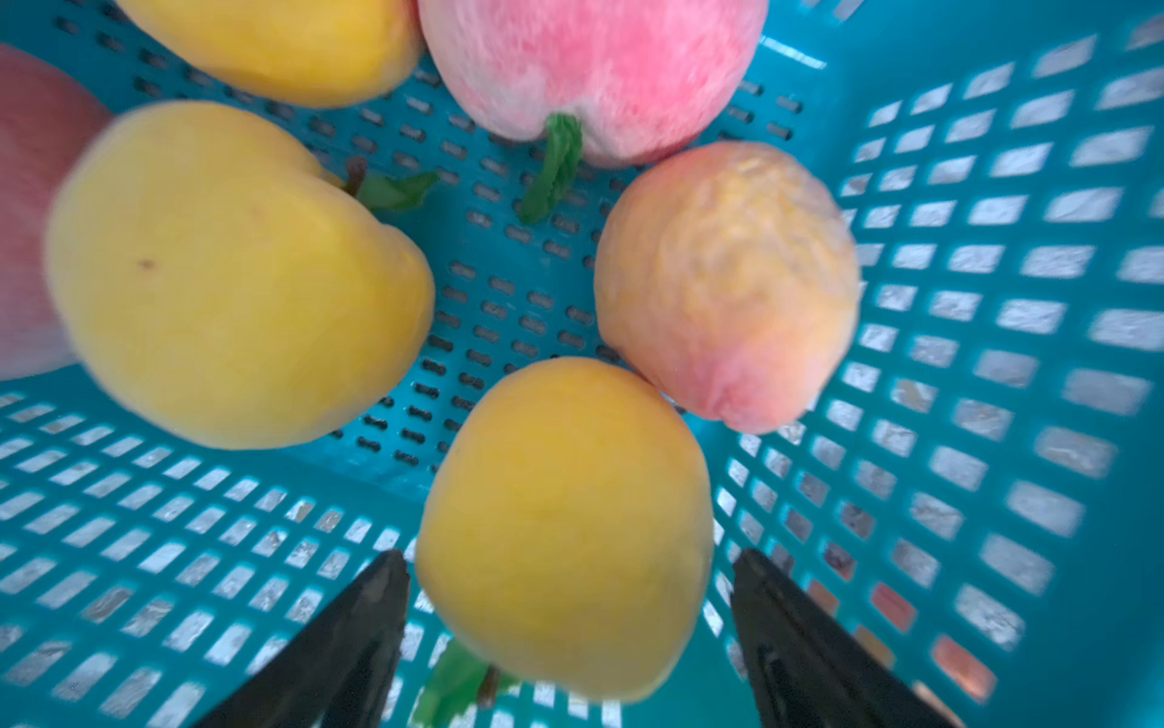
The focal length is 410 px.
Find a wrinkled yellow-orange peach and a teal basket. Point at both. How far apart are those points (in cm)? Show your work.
Wrinkled yellow-orange peach: at (725, 266), depth ~ 8.5 cm
Teal basket: at (955, 502), depth ~ 8.1 cm
Difference across the image ~ 6.3 cm
Depth difference = 8.5 - 8.1 = 0.4 cm
Total distance = sqrt(difference across the image**2 + depth difference**2) = sqrt(6.3**2 + 0.4**2) = 6.3 cm
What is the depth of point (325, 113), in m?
0.140
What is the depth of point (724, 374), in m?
0.086
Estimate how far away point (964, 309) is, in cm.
9.1
